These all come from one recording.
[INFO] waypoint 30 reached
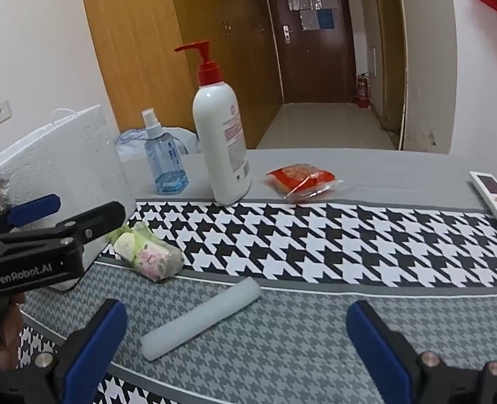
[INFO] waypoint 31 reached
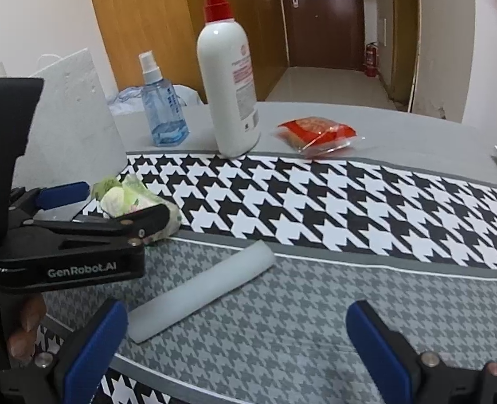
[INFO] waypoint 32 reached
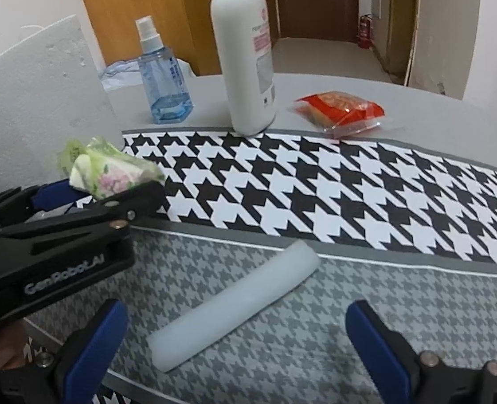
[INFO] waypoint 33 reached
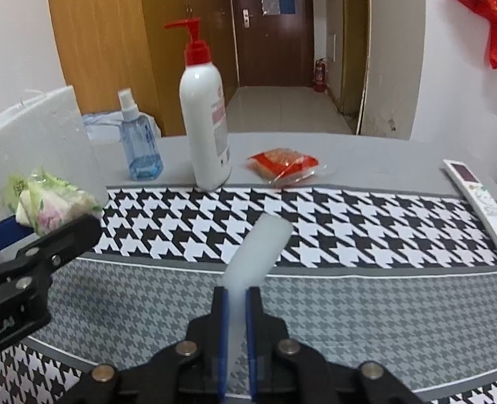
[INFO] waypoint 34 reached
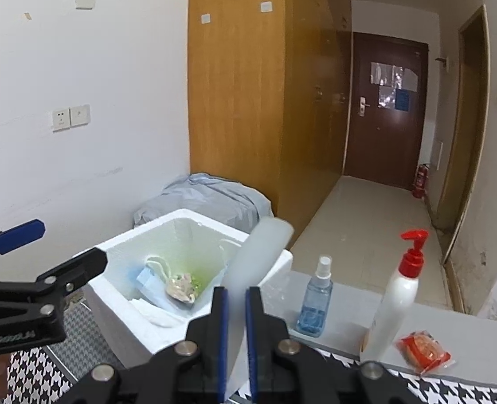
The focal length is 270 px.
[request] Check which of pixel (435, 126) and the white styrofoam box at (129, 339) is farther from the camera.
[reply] pixel (435, 126)
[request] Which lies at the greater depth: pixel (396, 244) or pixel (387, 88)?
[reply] pixel (387, 88)
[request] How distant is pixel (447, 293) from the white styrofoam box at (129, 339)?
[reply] ~1.990 meters
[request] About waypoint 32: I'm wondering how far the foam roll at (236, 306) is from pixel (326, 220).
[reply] ~0.087 meters
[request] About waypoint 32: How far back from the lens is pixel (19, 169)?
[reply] ~0.162 meters
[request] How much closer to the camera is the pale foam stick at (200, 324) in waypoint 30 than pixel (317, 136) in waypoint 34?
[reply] 1.808 meters
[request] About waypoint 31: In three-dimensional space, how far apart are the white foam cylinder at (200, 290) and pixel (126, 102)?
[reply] ~1.472 meters
